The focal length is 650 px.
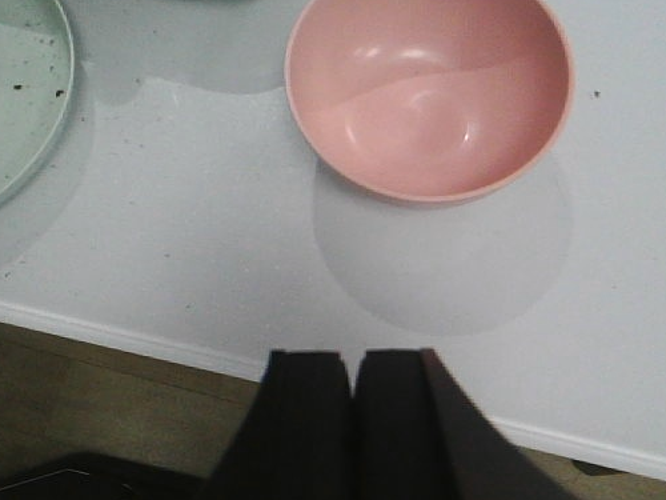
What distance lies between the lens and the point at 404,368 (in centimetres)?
10.3

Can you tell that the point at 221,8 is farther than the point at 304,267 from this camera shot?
Yes

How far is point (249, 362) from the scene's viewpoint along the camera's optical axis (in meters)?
0.325

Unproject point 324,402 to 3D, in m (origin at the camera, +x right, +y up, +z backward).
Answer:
(-0.001, -0.021, -0.091)

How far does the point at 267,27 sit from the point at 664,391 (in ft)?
0.948

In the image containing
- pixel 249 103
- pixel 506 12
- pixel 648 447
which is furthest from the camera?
pixel 249 103

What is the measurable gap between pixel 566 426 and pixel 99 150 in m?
0.281

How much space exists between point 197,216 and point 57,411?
91.4cm

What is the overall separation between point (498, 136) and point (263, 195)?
0.128 meters

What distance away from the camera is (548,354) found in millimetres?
320

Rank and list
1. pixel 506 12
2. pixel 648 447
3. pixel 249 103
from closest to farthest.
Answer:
pixel 648 447, pixel 506 12, pixel 249 103

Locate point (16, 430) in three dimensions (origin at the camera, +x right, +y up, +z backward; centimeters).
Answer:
(-52.5, -29.8, -112.2)

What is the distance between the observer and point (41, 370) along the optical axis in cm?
114.8

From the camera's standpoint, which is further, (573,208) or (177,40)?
(177,40)

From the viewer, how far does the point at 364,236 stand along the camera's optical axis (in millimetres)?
343

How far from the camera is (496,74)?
13.36 inches

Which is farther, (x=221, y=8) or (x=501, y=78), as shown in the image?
(x=221, y=8)

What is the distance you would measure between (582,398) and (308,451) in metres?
0.266

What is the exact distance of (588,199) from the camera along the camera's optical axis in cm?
34.2

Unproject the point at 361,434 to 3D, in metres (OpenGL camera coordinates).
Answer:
(0.004, -0.025, -0.090)

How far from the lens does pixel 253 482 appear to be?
7.6 cm

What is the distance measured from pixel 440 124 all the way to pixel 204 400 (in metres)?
0.877

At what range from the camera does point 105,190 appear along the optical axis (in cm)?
35.6
